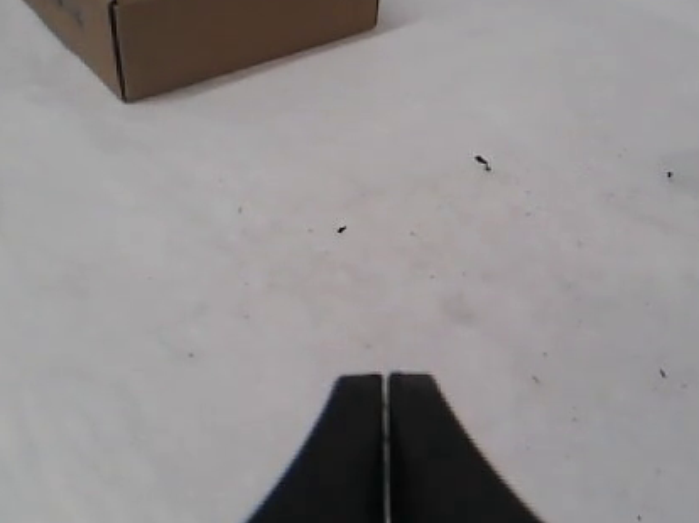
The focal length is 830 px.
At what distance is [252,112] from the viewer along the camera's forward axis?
14.97 inches

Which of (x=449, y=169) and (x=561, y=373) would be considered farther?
(x=449, y=169)

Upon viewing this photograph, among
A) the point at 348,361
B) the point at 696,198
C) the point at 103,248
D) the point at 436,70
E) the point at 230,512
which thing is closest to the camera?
the point at 230,512

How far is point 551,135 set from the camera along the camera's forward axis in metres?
0.38

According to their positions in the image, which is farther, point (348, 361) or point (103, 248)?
point (103, 248)

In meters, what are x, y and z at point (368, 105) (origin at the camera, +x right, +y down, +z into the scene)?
(0.009, -0.074, 0.391)

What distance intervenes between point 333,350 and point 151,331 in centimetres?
6.1

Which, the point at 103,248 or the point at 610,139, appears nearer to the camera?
the point at 103,248

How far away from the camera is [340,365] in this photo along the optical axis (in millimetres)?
274

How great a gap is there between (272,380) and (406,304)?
0.06 m

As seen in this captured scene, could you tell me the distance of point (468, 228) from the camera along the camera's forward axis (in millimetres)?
328

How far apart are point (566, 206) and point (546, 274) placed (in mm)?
45

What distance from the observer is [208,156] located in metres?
0.35

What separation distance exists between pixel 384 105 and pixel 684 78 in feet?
0.53

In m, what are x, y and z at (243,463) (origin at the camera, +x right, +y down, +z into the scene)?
(-0.030, 0.058, 0.246)

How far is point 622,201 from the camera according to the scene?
1.134ft

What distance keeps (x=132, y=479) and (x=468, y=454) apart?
16.9 centimetres

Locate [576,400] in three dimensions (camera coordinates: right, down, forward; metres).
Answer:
(0.073, 0.044, 0.268)

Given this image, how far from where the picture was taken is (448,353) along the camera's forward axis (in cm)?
28.0

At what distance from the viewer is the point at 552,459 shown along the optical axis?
252 millimetres

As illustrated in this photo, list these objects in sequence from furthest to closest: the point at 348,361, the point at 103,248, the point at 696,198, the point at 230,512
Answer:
the point at 696,198
the point at 103,248
the point at 348,361
the point at 230,512

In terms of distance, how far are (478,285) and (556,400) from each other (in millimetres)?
54

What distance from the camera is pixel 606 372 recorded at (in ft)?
0.91
